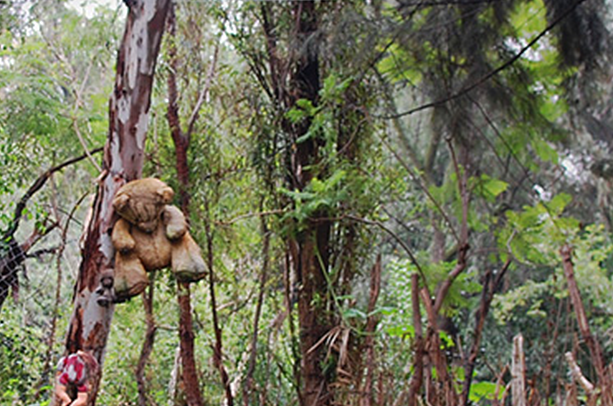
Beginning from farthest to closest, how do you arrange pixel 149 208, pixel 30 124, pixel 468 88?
1. pixel 30 124
2. pixel 468 88
3. pixel 149 208

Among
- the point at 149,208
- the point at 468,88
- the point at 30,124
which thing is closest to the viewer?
the point at 149,208

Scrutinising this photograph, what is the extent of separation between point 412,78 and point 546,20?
4.32ft

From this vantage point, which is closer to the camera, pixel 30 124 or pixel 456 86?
pixel 456 86

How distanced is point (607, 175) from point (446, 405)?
4.33 meters

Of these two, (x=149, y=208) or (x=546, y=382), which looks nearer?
(x=149, y=208)

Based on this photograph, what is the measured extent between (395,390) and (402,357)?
7.00 feet

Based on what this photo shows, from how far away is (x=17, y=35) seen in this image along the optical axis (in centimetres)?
1569

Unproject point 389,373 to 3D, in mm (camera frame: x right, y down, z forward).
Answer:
(676, 1415, 11016)

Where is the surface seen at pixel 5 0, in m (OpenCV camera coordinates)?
(-3.23, -2.19, 14.02)

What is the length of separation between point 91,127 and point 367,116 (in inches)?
140

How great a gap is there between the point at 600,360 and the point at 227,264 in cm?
636

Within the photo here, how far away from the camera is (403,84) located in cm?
1402

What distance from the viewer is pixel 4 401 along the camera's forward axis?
10.0 m

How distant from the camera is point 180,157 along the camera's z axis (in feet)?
42.5

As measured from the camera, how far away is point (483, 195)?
45.6ft

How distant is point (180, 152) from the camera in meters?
12.9

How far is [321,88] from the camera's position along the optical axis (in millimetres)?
13247

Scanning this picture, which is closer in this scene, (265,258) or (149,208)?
(149,208)

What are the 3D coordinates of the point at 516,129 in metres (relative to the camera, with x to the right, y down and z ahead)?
(1.99, -0.70, 12.98)

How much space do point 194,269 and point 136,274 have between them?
40 cm

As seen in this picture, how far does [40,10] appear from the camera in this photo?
16486 millimetres

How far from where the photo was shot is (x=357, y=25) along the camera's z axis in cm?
1187
